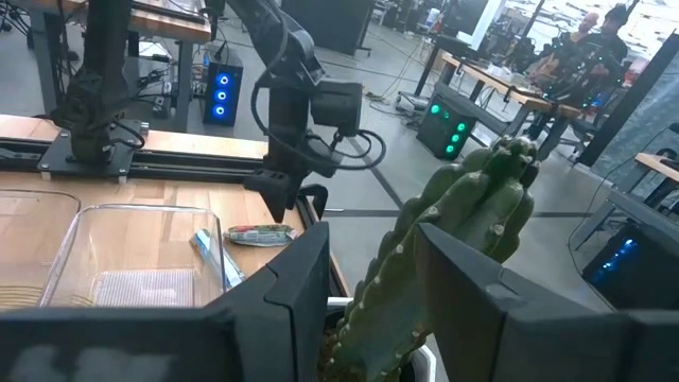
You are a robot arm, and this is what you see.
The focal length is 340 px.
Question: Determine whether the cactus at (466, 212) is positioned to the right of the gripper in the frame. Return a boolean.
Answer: true

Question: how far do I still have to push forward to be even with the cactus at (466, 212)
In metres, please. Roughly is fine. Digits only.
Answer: 0.06

